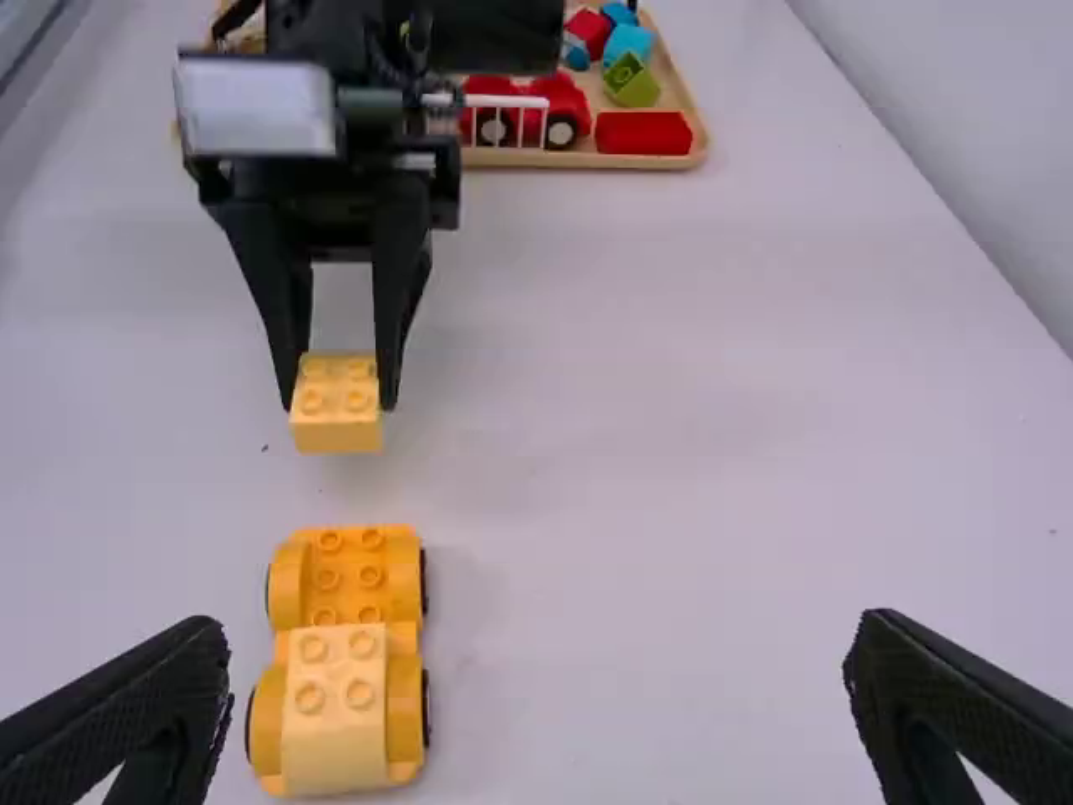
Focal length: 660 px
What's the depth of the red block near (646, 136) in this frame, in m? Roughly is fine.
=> About 0.46 m.
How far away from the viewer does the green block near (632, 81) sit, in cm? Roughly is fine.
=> Roughly 51 cm from the viewpoint.
